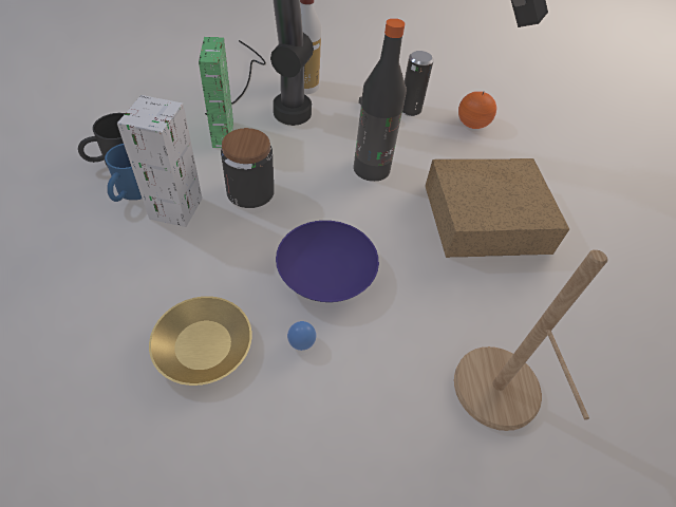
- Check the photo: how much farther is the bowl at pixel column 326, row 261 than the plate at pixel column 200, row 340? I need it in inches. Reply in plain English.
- How much farther the bowl at pixel column 326, row 261 is than the plate at pixel column 200, row 340 from the camera: 4.3 inches.
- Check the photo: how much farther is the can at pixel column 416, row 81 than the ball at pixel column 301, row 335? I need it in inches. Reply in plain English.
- How much farther the can at pixel column 416, row 81 is than the ball at pixel column 301, row 335 from the camera: 13.6 inches.
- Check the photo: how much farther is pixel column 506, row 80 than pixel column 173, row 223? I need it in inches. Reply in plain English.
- How much farther pixel column 506, row 80 is than pixel column 173, row 223 from the camera: 14.9 inches.
